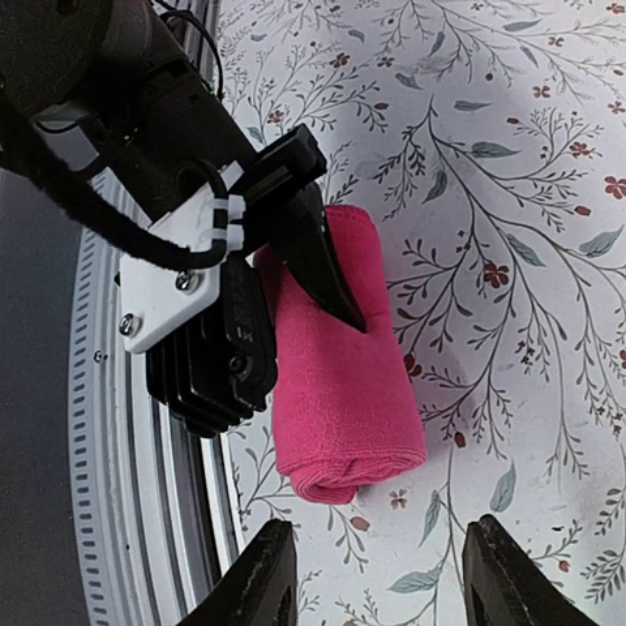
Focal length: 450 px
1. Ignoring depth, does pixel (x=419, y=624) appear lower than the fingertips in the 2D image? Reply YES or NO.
YES
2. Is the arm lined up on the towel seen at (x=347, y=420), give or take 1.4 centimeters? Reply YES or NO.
NO
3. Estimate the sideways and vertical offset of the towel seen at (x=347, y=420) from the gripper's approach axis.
1.1 centimeters left and 2.6 centimeters down
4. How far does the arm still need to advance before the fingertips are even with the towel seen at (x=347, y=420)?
7.6 centimeters
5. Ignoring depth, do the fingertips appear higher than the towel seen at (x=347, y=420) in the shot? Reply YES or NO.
NO
